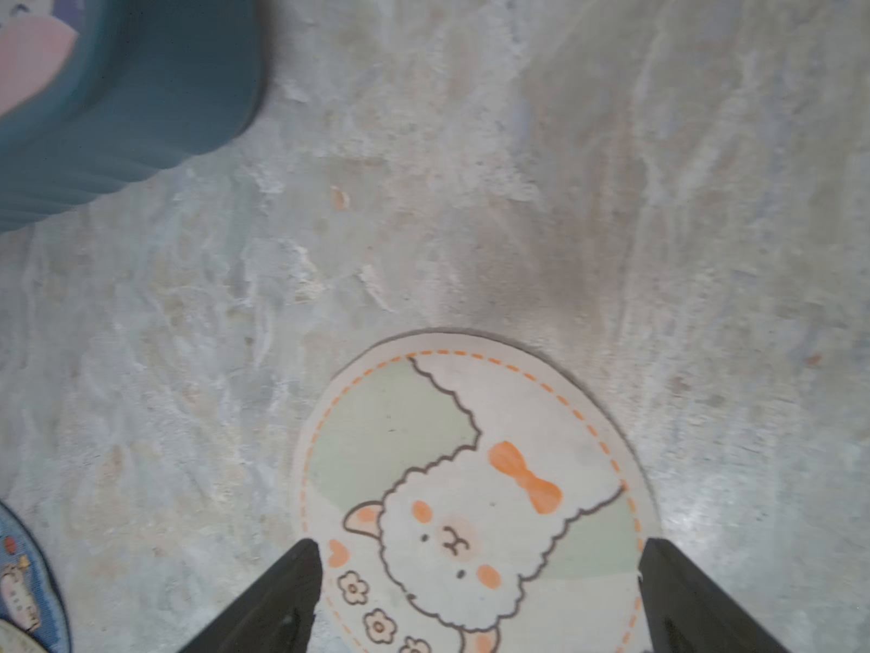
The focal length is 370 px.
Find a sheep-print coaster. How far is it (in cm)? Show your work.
Position in the image: (471, 497)
Edges: (293, 493), (647, 493)
Apparent span = 647 - 293 = 354 px
True span ≈ 17.7 cm
Depth = focal length · true span / apparent span = 370 · 17.7 / 354 = 18.5 cm
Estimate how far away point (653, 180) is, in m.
0.138
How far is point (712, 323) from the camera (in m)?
0.137
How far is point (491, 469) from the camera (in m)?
0.167
